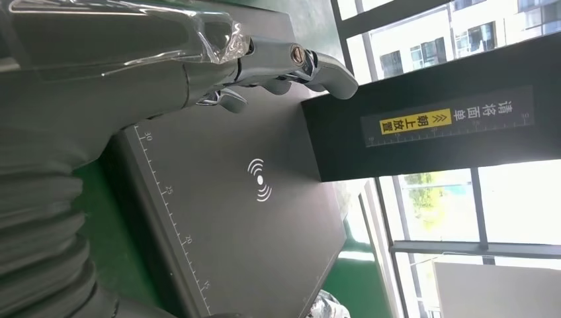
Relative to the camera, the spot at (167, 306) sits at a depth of twenty-five centimetres.
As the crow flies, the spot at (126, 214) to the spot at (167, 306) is nine centimetres.
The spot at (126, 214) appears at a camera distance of twenty-three centimetres.
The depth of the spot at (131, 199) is twenty-three centimetres.
